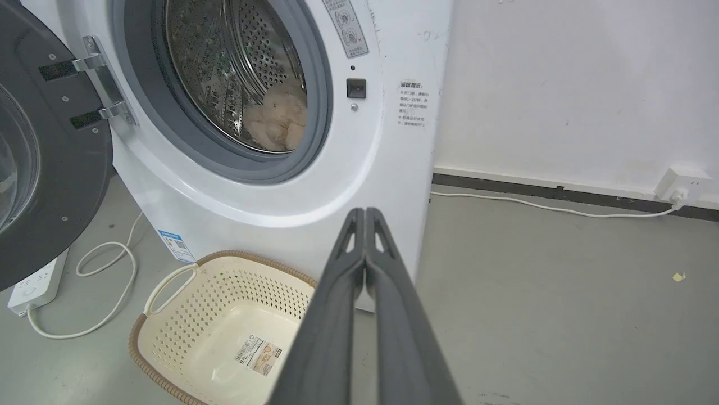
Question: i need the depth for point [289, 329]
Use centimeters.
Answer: 57.3 cm or so.

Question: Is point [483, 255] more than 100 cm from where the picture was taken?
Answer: No.

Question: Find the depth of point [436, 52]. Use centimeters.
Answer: I'd say 25.3 cm.

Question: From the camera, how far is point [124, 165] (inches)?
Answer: Roughly 20.2 in.

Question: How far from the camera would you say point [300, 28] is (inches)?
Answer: Close to 11.4 in.

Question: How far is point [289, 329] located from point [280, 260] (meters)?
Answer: It's about 0.153 m.

